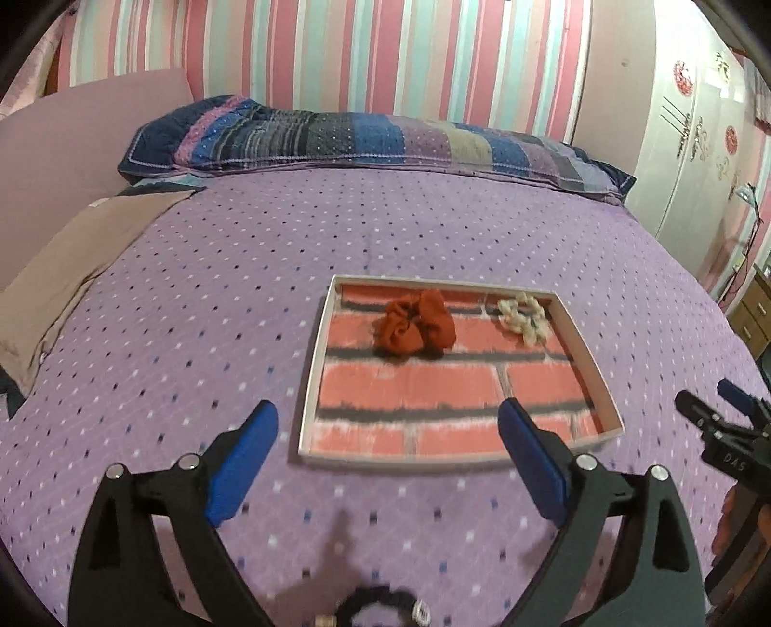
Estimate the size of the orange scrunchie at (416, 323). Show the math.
Real size ≈ 8.8 cm
Edges: (374, 329), (451, 317)
Size in pixels = √((451 - 374)² + (329 - 317)²) = 78 px
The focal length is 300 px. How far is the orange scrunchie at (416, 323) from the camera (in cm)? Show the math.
Depth = focal length · real size / size in pixels = 300 · 8.8 / 78 = 33.8 cm
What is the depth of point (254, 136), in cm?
84.3
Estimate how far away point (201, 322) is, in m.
0.346
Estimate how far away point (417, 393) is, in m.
0.302
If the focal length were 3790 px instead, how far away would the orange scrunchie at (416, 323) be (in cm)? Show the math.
Depth = focal length · real size / size in pixels = 3790 · 8.8 / 78 = 427.6 cm
